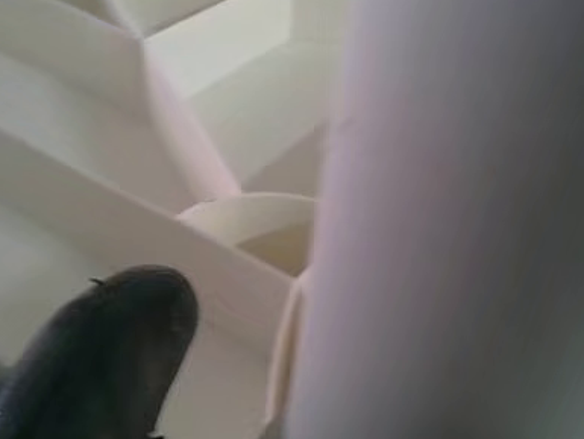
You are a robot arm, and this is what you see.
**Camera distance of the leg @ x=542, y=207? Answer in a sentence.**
The distance between the camera and the leg @ x=542, y=207 comes out to 0.045 meters.

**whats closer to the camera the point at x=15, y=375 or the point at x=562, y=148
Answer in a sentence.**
In the depth comparison of the point at x=15, y=375 and the point at x=562, y=148, the closer one is the point at x=562, y=148.

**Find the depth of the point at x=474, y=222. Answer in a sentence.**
The depth of the point at x=474, y=222 is 0.047 meters.

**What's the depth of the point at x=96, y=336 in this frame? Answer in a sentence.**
Along the camera's viewing axis, the point at x=96, y=336 is 0.069 meters out.

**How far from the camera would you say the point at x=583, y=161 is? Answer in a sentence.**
The point at x=583, y=161 lies at roughly 0.043 meters from the camera.

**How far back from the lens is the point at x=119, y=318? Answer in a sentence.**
In this image, the depth of the point at x=119, y=318 is roughly 0.074 meters.

